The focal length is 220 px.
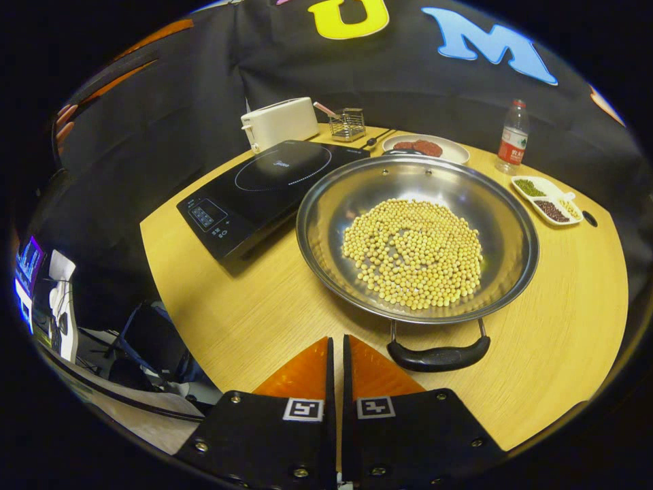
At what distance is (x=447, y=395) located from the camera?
0.058m

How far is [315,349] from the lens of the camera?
0.399 feet

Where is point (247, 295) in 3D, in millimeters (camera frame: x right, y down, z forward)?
(-99, 71, 253)

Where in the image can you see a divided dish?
(547, 198)

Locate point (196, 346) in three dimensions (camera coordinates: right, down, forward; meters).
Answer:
(-0.163, 0.140, 0.208)

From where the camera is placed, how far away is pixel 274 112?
18.09 inches

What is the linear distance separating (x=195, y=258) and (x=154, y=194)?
28.73 inches

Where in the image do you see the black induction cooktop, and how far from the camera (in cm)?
(266, 180), 35.2 cm

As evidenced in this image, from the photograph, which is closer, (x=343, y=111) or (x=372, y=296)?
(x=372, y=296)

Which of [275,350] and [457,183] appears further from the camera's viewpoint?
[457,183]

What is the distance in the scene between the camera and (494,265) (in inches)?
7.71

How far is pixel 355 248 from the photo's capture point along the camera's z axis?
0.862 feet

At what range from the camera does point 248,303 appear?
244 mm

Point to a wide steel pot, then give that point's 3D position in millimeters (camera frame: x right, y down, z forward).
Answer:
[331,204], at (7, -60, 279)

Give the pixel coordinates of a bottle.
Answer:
(513, 136)

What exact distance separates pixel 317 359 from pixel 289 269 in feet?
0.569

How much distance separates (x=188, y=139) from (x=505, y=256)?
3.839 ft

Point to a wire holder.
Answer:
(347, 124)

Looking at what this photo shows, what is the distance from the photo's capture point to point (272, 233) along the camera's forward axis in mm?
323

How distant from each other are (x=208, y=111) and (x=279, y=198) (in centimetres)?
94.7

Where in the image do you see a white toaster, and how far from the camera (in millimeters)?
[280,121], 489 millimeters

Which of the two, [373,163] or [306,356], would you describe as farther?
[373,163]

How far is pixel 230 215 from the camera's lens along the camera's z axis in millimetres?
294
